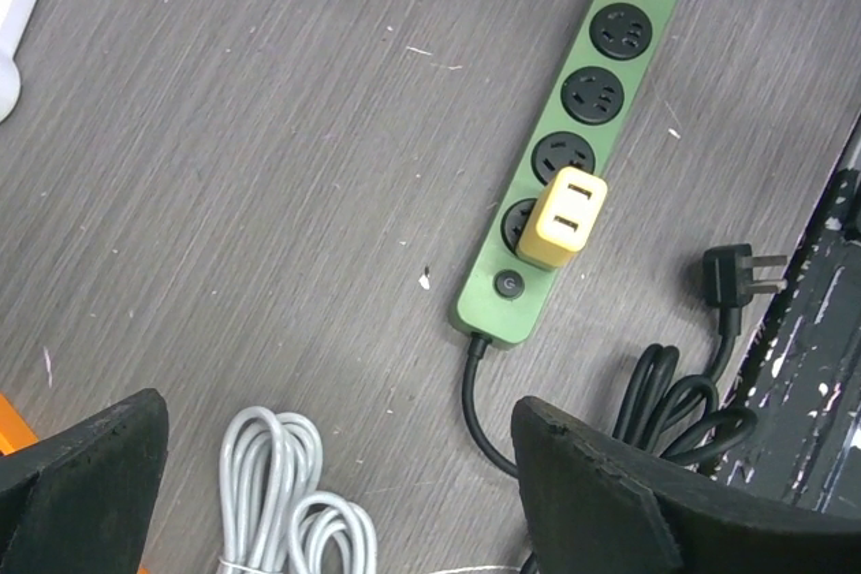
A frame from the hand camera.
Sliding the yellow plug straight sideways out of the frame, which way is the shorter trip, left or right?
A: left B: right
=> B
If this photo were printed on thin paper and viewed from the printed side, on which side would the yellow plug be: left or right?
A: right B: left
=> A
